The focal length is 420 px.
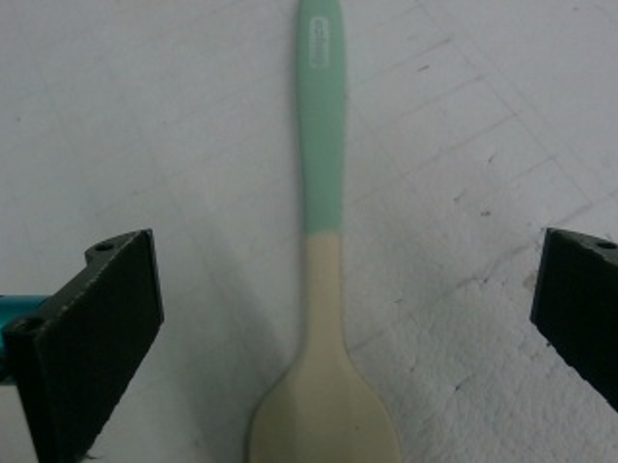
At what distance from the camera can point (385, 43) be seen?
15.7 cm

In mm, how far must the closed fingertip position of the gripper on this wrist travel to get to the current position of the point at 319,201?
28

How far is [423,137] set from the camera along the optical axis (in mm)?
144

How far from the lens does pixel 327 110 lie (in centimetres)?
14.7

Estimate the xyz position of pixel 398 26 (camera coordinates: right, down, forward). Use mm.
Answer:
(34, -78, 160)

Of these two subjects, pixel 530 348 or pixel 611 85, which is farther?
pixel 611 85

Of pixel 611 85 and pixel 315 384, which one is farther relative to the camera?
pixel 611 85

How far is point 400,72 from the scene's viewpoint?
153 millimetres

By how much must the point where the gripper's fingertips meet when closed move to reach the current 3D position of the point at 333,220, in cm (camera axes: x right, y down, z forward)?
(0.1, -1.0, 2.1)

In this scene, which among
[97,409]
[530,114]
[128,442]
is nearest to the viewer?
[97,409]

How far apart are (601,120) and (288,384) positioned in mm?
137

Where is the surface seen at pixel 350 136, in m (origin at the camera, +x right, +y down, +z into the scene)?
(0.014, -0.033, 0.144)

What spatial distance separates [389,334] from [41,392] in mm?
91

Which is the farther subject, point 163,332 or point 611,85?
point 611,85

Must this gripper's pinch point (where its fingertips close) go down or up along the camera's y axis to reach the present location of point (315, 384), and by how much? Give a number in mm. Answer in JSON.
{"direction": "down", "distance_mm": 37}

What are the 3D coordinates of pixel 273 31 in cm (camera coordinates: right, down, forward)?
(-1.4, -7.7, 16.0)

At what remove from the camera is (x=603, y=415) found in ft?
0.377

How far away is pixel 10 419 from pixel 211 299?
6.4 cm

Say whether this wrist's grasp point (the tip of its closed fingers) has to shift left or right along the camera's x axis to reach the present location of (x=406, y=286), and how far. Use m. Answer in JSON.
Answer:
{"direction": "right", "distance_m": 0.023}

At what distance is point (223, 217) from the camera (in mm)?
139

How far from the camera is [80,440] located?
0.061 metres

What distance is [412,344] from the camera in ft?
0.400

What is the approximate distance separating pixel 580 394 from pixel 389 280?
6.0 cm

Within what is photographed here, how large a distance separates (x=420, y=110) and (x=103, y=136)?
0.113m

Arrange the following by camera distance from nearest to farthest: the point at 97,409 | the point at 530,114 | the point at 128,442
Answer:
1. the point at 97,409
2. the point at 128,442
3. the point at 530,114

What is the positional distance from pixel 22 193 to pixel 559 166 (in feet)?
0.596

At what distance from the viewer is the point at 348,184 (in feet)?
0.455
